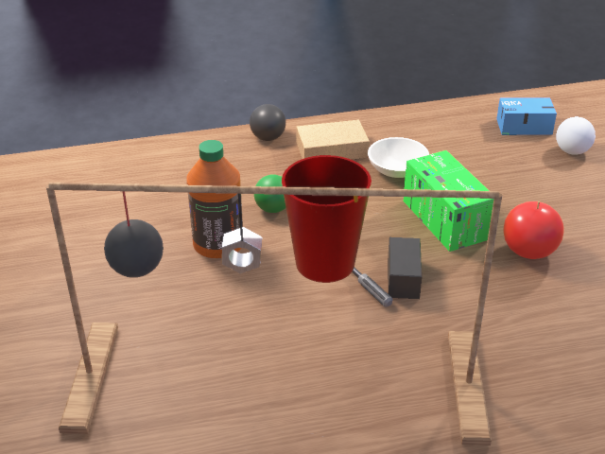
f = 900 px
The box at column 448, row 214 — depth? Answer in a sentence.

The depth of the box at column 448, row 214 is 116.5 centimetres.

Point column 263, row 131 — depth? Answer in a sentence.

The depth of point column 263, row 131 is 137.5 centimetres.

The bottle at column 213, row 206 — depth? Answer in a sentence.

The depth of the bottle at column 213, row 206 is 113.0 centimetres.

